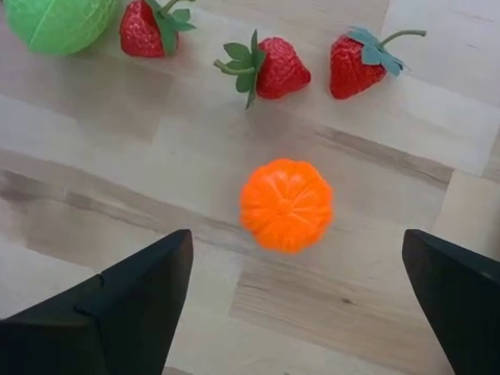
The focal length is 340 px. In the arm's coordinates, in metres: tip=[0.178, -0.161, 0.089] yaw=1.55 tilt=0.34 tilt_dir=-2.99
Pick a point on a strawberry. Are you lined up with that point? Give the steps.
Strawberry: pixel (269, 69)
Going straight down, the gripper lands at: (304, 219)
Error right in the picture: about -0.019 m
Error up in the picture: about 0.079 m
Picture right, in the arm's axes = (cos(yaw), sin(yaw)) = (cos(1.55), sin(1.55)) = (0.021, 1.000)
Picture up, in the arm's axes = (-sin(yaw), cos(yaw)) = (-1.000, 0.021)
Move = error right * picture right + error up * picture up = -0.019 * (0.021, 1.000) + 0.079 * (-1.000, 0.021) = (-0.079, -0.017) m
Target = tip + move = (0.178, -0.161) + (-0.079, -0.017) = (0.099, -0.178) m
Distance to move = sqrt((-0.079)^2 + (-0.017)^2) = 0.081 m
Lined up (within 0.02 m)? 0.081 >= 0.02, so no
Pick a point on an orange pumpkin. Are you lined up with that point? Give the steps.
Orange pumpkin: pixel (288, 192)
Going straight down, the gripper lands at: (304, 219)
Error right in the picture: about -0.008 m
Error up in the picture: about 0.015 m
Picture right, in the arm's axes = (cos(yaw), sin(yaw)) = (cos(1.55), sin(1.55)) = (0.021, 1.000)
Picture up, in the arm's axes = (-sin(yaw), cos(yaw)) = (-1.000, 0.021)
Move = error right * picture right + error up * picture up = -0.008 * (0.021, 1.000) + 0.015 * (-1.000, 0.021) = (-0.015, -0.008) m
Target = tip + move = (0.178, -0.161) + (-0.015, -0.008) = (0.163, -0.169) m
Distance to move = sqrt((-0.015)^2 + (-0.008)^2) = 0.017 m
Lined up (within 0.02 m)? 0.017 < 0.02, so yes
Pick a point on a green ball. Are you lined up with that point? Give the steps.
Green ball: pixel (58, 26)
Going straight down, the gripper lands at: (304, 219)
Error right in the picture: about -0.126 m
Error up in the picture: about 0.098 m
Picture right, in the arm's axes = (cos(yaw), sin(yaw)) = (cos(1.55), sin(1.55)) = (0.021, 1.000)
Picture up, in the arm's axes = (-sin(yaw), cos(yaw)) = (-1.000, 0.021)
Move = error right * picture right + error up * picture up = -0.126 * (0.021, 1.000) + 0.098 * (-1.000, 0.021) = (-0.101, -0.124) m
Target = tip + move = (0.178, -0.161) + (-0.101, -0.124) = (0.077, -0.285) m
Distance to move = sqrt((-0.101)^2 + (-0.124)^2) = 0.160 m
Lined up (within 0.02 m)? 0.160 >= 0.02, so no
